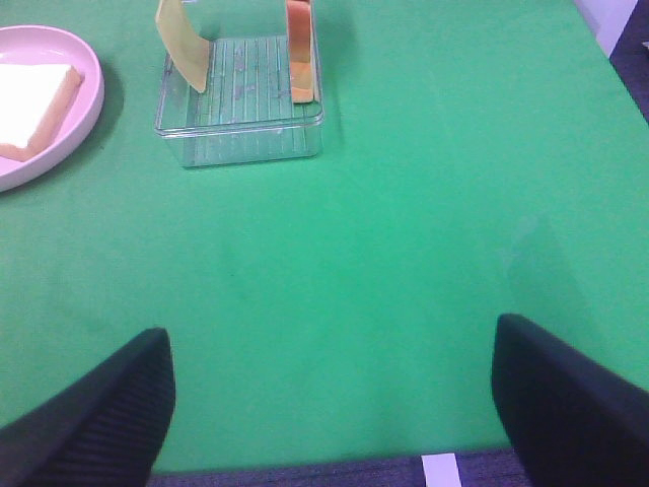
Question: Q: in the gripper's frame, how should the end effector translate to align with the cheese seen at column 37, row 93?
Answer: 25 centimeters left, 2 centimeters up

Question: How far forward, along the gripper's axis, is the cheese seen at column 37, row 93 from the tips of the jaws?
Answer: 37 centimeters

